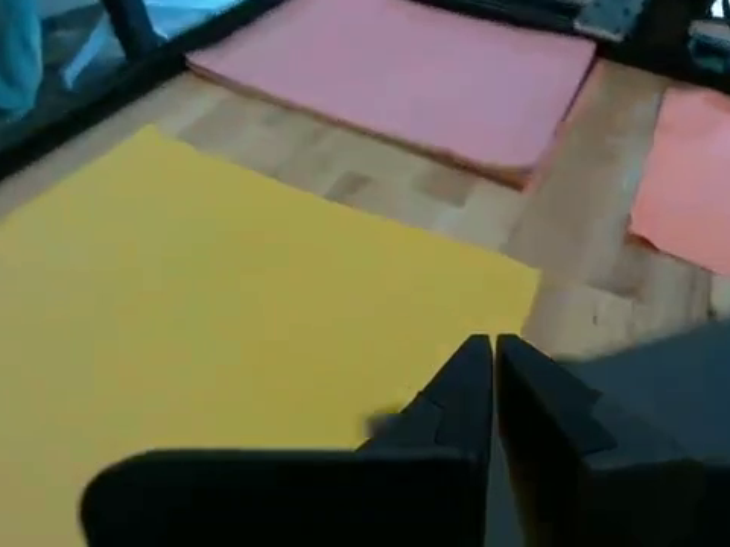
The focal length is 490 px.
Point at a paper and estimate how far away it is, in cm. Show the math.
Position in the image: (453, 82)
Edges: (233, 36), (566, 109)
Size in the image = √((566 − 233)² + (109 − 36)²) = 341 px
True size ≈ 31.9 cm
Distance from the camera = focal length × true size ÷ size in the image = 490 × 31.9 ÷ 341 = 45.8 cm
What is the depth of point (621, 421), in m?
0.067
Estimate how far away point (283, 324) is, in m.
0.269
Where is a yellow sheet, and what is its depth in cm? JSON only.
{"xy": [193, 309], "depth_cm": 26.9}
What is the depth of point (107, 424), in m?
0.224
